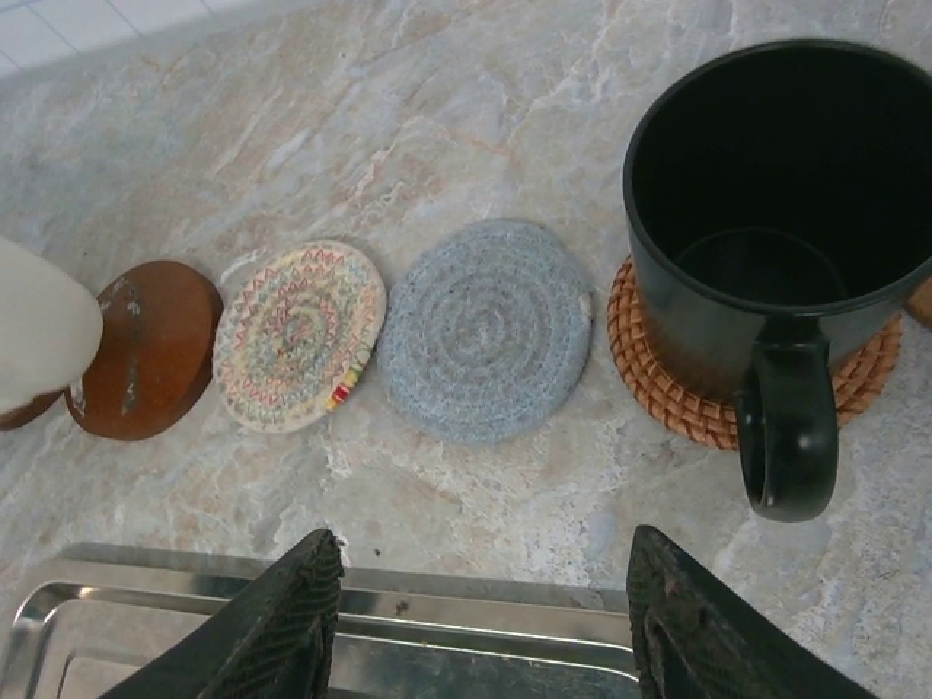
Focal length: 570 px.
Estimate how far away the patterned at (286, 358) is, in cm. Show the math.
Physical size ~ 10.7 cm
Opposite edges: (255, 429), (338, 240)
Size in the image = sqrt((338 - 255)**2 + (429 - 240)**2) = 206 px
Distance from the camera = focal length * physical size / size in the image = 570 * 10.7 / 206 = 29.6 cm
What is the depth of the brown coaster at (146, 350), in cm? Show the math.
Physical size ~ 10.7 cm
Opposite edges: (118, 439), (181, 262)
Size in the image = sqrt((181 - 118)**2 + (439 - 262)**2) = 188 px
Distance from the camera = focal length * physical size / size in the image = 570 * 10.7 / 188 = 32.4 cm
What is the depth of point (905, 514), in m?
0.194
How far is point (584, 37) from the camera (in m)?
0.309
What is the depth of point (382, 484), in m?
0.261
